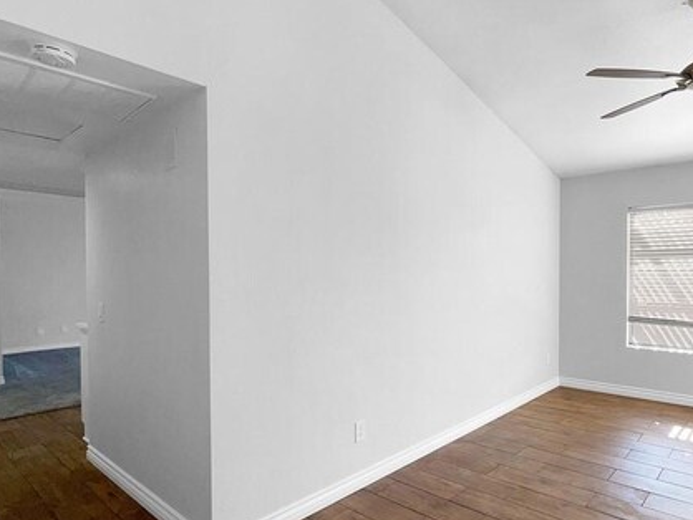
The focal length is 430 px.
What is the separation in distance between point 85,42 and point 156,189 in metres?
0.77

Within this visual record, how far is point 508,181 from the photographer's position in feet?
12.6

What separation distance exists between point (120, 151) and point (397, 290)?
185cm

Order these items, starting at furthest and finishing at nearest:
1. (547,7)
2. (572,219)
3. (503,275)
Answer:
1. (572,219)
2. (503,275)
3. (547,7)

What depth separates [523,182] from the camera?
4038mm

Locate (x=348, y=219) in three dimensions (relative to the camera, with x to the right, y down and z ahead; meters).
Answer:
(0.04, -0.23, 2.53)

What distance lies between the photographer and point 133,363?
2.62m

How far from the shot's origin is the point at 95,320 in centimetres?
315

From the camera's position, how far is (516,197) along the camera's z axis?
393cm

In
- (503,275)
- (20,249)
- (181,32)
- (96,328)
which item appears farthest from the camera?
(20,249)

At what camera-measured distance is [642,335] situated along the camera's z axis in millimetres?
4090

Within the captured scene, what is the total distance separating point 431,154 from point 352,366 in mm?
1609

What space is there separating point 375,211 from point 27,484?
2722 mm

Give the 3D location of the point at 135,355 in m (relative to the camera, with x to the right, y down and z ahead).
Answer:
(-1.17, 0.56, 2.61)

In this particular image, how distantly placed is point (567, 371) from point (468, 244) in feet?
7.98

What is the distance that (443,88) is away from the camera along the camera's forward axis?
318 cm

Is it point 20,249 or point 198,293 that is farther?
point 20,249

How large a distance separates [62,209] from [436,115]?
7995 millimetres

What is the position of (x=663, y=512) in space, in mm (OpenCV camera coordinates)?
(1720, 1370, 2024)

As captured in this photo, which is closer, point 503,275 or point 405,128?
point 405,128

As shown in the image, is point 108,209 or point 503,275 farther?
point 503,275

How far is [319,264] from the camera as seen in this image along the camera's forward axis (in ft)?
7.80

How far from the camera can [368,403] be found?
8.52 feet
